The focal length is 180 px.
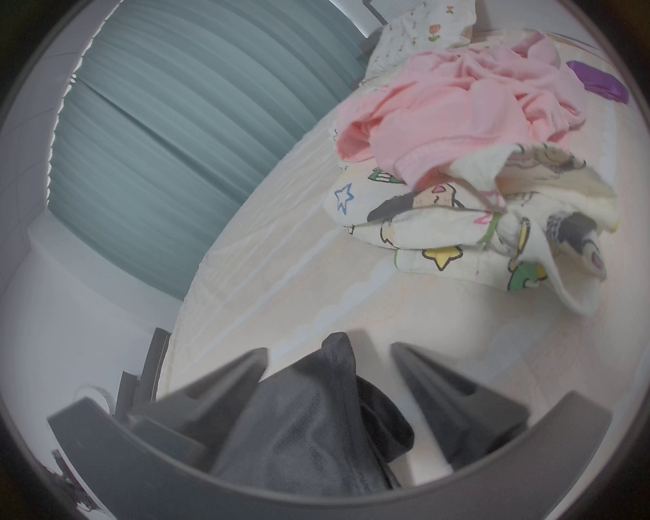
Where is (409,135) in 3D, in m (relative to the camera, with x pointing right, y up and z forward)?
(0.052, 0.077, 0.087)

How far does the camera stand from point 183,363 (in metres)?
0.347

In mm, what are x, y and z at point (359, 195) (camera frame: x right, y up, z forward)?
(26, 47, 122)

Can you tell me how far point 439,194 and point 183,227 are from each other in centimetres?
188.1

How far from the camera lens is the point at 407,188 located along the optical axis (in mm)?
94

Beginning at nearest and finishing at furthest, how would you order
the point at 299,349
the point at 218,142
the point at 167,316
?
the point at 299,349 < the point at 218,142 < the point at 167,316

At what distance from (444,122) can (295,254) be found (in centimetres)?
18.6

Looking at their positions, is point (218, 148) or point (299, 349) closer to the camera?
point (299, 349)

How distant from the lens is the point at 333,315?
0.408ft

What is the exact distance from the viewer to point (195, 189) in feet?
3.842

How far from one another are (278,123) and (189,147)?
2.285ft

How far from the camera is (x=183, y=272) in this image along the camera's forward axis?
1637 mm

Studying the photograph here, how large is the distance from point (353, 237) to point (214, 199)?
60.60 inches

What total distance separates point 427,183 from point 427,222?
2.0 centimetres

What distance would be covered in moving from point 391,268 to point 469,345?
0.207 ft

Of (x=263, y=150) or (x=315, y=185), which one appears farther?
(x=263, y=150)

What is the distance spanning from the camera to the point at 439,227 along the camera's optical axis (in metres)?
0.074

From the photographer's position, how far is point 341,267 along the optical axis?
14.4cm

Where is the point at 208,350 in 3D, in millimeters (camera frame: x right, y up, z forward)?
(-210, -163, 261)

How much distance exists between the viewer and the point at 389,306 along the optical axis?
0.324 ft

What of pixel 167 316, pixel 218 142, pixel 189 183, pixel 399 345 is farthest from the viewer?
pixel 167 316

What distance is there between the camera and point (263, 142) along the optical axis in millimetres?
1095

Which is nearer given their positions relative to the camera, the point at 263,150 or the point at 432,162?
the point at 432,162
